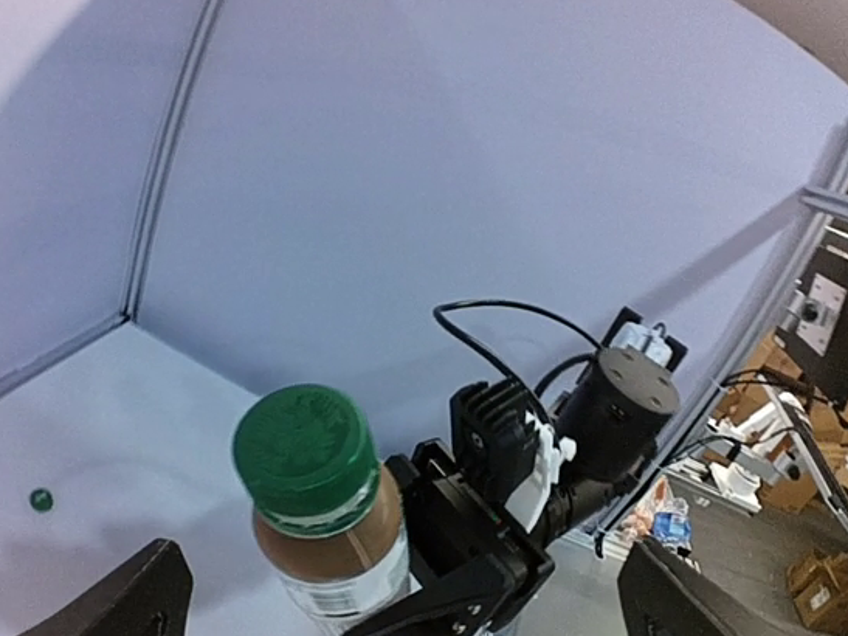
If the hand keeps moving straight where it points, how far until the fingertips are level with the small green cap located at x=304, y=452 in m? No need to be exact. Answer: 0.04 metres
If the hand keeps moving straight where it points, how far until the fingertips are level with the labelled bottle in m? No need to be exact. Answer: 0.04 metres
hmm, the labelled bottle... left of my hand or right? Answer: Left
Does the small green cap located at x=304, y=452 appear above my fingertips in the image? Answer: Yes
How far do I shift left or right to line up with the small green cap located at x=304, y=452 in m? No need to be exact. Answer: 0.03 metres to the left
